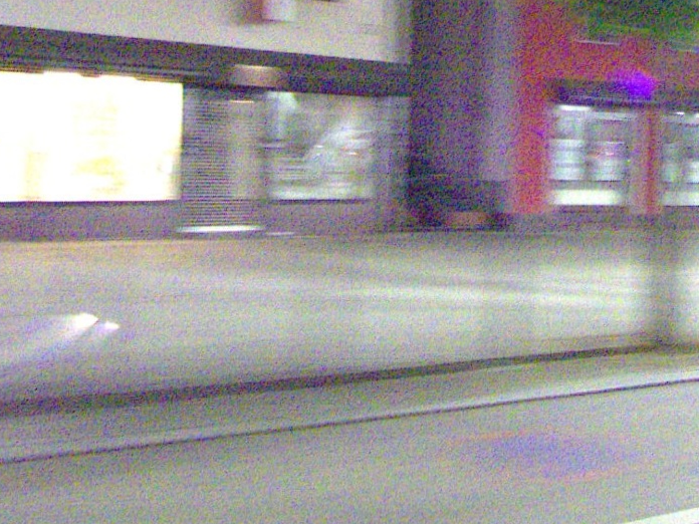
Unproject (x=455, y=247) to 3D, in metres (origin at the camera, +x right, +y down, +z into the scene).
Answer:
(1.77, -0.23, 16.35)

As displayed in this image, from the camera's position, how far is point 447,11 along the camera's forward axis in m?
21.8

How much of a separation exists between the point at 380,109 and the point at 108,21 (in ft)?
17.8

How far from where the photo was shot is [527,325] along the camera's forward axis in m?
8.98

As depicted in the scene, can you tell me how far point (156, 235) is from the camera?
16.0 m

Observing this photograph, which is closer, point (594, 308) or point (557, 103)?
point (594, 308)

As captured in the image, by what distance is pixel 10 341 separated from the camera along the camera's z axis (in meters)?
7.98

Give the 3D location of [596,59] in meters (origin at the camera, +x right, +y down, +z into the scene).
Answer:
(5.38, -4.23, 20.99)

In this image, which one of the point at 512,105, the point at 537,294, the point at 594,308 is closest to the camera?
the point at 594,308

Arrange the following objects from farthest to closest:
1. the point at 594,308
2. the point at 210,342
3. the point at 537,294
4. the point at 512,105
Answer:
the point at 512,105 > the point at 537,294 > the point at 594,308 > the point at 210,342

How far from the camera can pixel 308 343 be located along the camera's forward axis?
7.95 m

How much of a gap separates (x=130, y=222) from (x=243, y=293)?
19.9 ft

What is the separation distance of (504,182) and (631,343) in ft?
41.0

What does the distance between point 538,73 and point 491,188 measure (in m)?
2.54

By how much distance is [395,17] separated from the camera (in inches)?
743

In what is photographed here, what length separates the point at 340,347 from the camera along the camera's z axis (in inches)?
309

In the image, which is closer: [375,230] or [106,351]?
[106,351]

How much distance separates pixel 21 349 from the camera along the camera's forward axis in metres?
7.64

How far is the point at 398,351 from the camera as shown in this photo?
298 inches

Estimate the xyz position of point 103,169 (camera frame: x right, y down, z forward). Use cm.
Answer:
(-396, -147, 1629)

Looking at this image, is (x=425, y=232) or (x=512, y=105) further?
(x=512, y=105)

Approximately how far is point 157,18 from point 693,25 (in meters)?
10.8

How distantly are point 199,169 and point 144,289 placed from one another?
6.21 metres
